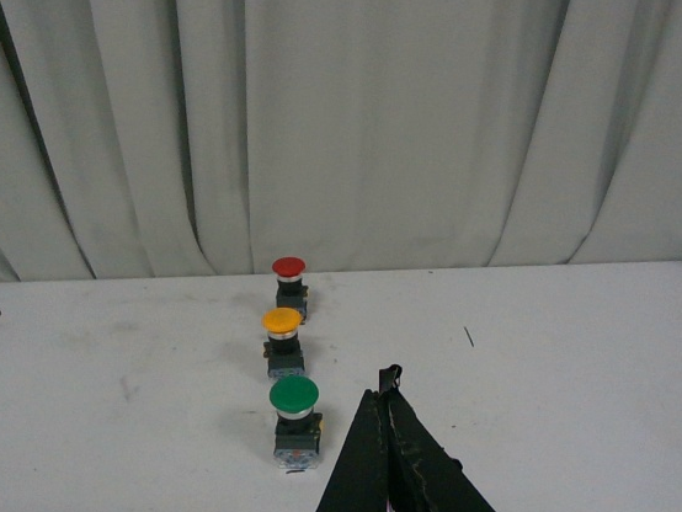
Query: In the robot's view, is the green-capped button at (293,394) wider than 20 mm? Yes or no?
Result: yes
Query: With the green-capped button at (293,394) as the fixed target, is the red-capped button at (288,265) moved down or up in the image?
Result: down
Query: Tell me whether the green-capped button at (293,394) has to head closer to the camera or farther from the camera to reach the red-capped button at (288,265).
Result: farther
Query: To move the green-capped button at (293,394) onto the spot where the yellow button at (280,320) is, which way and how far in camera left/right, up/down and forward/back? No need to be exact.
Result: left by 18 mm; up by 51 mm; forward by 88 mm
